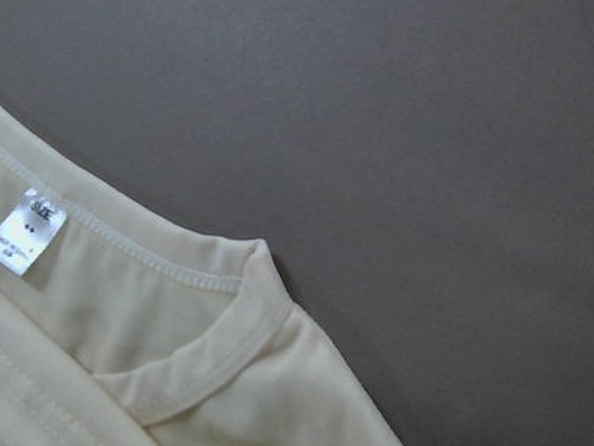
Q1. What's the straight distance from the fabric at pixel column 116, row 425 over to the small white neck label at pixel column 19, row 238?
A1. approx. 77 mm

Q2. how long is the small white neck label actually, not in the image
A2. approx. 27 mm

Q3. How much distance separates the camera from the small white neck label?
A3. approx. 230 mm

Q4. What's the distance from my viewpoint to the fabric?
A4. approx. 197 mm

